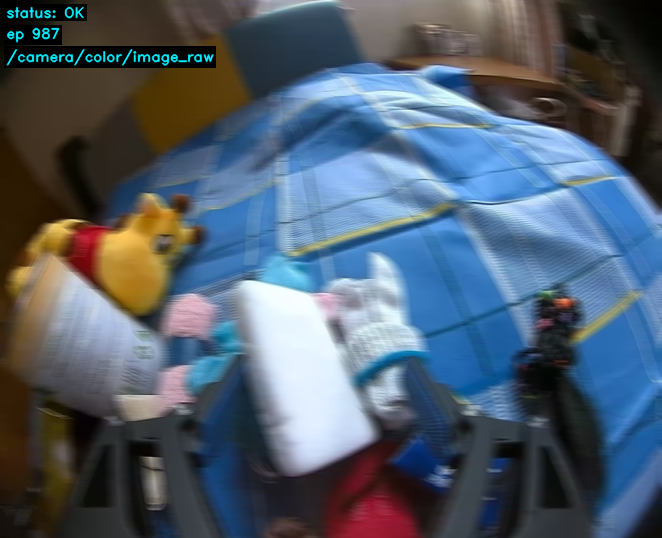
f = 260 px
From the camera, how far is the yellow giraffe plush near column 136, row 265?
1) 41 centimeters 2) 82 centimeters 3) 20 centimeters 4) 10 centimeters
3) 20 centimeters

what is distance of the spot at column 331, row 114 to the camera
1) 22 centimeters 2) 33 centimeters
2) 33 centimeters

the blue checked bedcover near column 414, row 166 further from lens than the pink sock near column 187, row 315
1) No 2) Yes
2) Yes

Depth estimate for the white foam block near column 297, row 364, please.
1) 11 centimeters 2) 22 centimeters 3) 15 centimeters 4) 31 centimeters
1) 11 centimeters

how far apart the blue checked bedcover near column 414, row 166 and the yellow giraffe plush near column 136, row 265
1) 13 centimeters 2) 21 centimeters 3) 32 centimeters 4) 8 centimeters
3) 32 centimeters

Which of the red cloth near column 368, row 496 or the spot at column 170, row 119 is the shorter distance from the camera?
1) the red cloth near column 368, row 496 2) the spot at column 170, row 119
1) the red cloth near column 368, row 496

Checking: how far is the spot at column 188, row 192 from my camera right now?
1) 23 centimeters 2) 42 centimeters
2) 42 centimeters

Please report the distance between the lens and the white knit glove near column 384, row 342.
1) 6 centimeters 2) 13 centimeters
2) 13 centimeters

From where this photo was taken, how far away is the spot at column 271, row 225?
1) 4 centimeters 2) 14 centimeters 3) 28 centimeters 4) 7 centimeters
3) 28 centimeters

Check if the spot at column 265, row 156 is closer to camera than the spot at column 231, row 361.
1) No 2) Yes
1) No

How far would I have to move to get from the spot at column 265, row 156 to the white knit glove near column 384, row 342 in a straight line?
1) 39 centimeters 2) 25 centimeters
1) 39 centimeters

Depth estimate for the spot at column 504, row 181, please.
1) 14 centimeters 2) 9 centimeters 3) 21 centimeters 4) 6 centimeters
3) 21 centimeters

